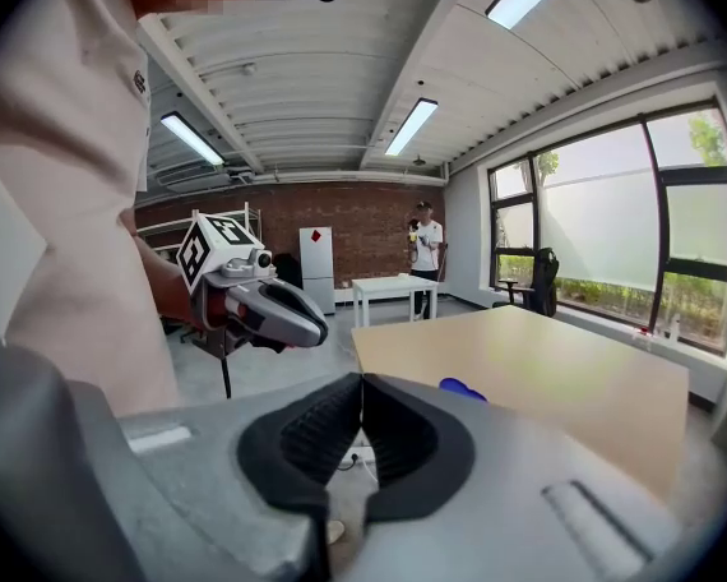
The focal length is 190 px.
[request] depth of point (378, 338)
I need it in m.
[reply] 0.789m
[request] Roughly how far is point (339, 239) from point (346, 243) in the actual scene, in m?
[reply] 0.151m
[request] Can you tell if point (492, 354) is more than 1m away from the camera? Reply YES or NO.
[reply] NO
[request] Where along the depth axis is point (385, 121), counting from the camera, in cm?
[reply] 187.0cm
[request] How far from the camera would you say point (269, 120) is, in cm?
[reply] 183.2cm
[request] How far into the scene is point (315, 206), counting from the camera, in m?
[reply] 3.535m
